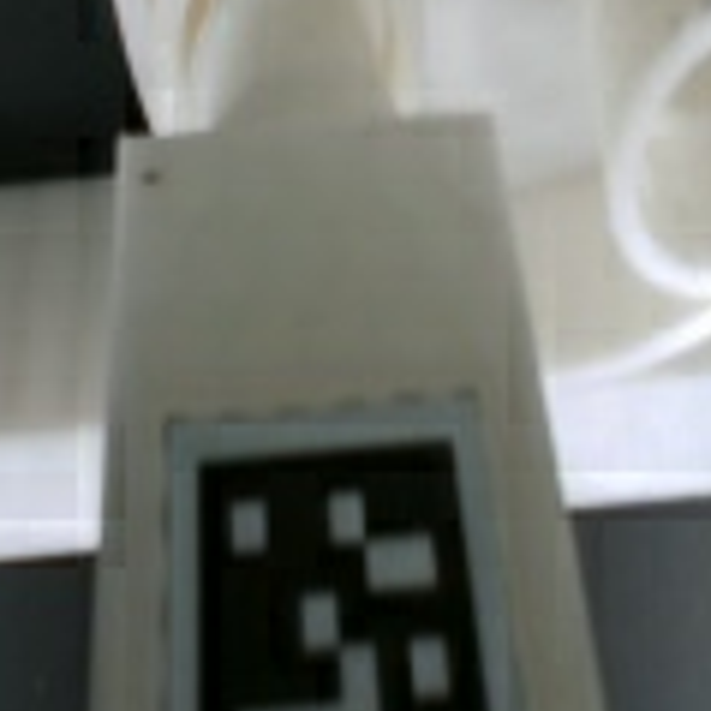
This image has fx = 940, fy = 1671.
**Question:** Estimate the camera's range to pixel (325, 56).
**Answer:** 9.1 centimetres

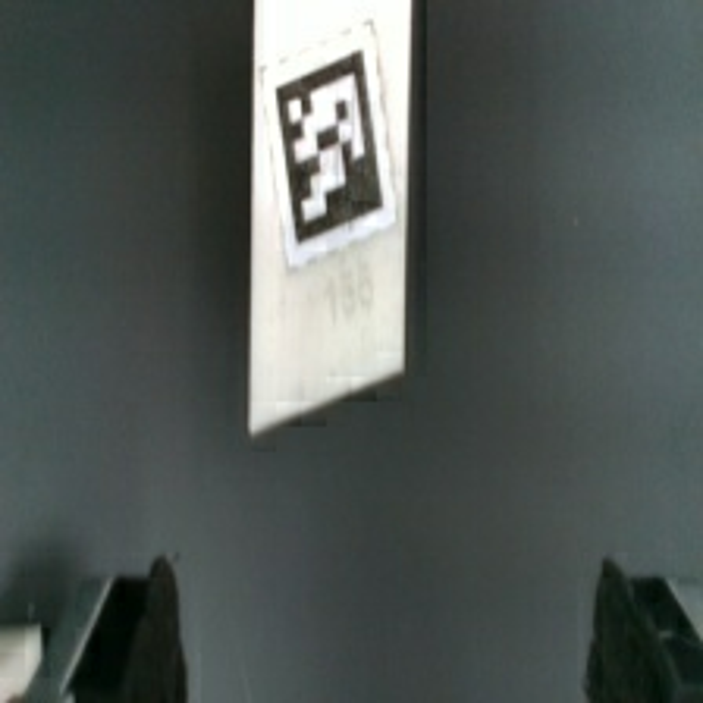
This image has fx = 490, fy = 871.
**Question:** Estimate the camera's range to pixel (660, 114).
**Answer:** 14.2 centimetres

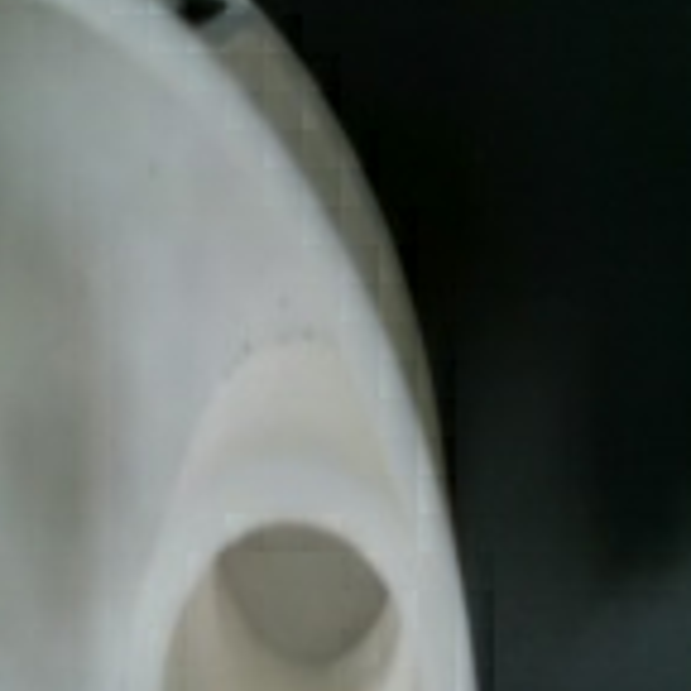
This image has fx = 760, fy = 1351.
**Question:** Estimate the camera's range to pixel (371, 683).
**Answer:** 9.0 centimetres

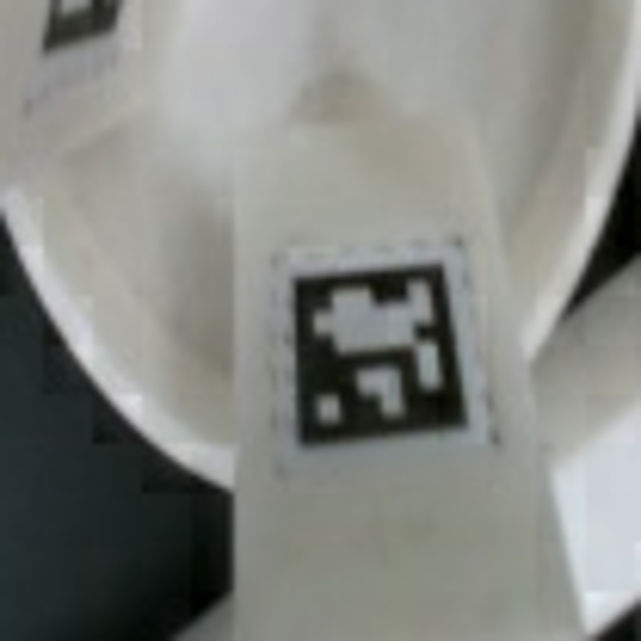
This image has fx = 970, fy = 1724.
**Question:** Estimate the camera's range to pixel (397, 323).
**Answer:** 12.2 centimetres

